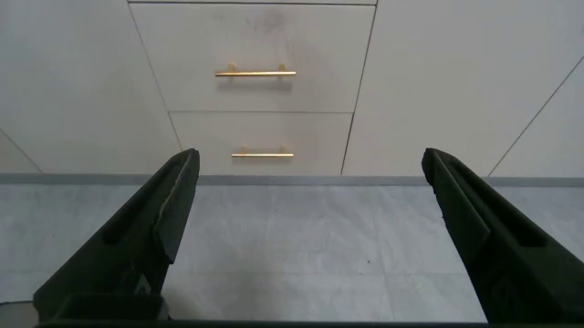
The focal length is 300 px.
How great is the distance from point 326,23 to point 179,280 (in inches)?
27.22

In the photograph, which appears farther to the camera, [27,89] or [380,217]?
[380,217]

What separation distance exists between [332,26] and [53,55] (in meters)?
0.542

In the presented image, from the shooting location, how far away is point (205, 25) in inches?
20.97

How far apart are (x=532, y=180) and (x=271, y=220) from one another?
82.2cm

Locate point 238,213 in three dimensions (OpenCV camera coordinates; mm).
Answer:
(-150, 146, 872)

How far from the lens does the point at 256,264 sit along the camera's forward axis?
2.517ft

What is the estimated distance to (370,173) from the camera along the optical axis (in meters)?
0.884

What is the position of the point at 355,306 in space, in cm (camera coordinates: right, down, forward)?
(15.7, 34.2, 70.8)

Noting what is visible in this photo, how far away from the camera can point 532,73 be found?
627mm

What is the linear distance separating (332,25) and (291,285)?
0.595m

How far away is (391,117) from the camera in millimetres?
726

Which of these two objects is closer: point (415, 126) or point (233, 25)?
point (233, 25)

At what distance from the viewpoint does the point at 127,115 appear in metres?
0.699

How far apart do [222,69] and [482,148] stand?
2.308 ft

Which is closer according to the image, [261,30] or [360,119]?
[261,30]

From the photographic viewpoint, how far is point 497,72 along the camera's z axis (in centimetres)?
62.9

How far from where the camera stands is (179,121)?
2.339ft

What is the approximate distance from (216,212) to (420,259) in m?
0.575

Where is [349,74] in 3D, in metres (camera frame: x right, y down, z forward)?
(0.126, -0.189, 0.625)

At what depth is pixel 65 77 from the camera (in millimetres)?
617
